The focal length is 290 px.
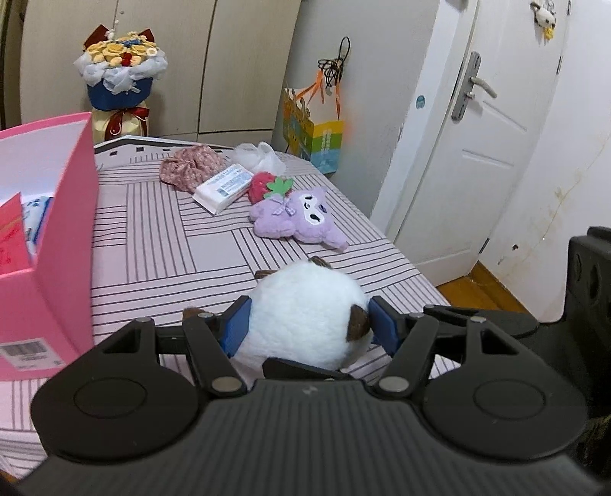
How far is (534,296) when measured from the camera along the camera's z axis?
1155 mm

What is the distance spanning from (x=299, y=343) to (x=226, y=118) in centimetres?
108.8

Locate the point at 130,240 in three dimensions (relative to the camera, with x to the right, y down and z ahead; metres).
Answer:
(-0.198, 0.006, 0.273)

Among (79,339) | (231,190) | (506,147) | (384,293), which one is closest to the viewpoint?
(79,339)

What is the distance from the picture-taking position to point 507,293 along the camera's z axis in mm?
1308

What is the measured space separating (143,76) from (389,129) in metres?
0.67

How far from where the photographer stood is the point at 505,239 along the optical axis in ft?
4.22

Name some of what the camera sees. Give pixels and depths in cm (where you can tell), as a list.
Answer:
- white plush [306,313]: 14.2 cm
- pink box [57,214]

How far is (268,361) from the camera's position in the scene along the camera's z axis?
135mm

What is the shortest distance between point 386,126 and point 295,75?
1.834ft

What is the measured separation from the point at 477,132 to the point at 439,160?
201mm

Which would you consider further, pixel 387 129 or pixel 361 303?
pixel 387 129

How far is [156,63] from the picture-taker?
1.874 ft

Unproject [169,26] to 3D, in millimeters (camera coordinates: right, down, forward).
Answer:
(-464, -702, 680)

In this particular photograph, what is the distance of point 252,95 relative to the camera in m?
1.04

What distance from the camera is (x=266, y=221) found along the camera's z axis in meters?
0.33

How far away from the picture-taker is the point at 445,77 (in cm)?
60.5

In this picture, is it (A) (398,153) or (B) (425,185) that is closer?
(A) (398,153)
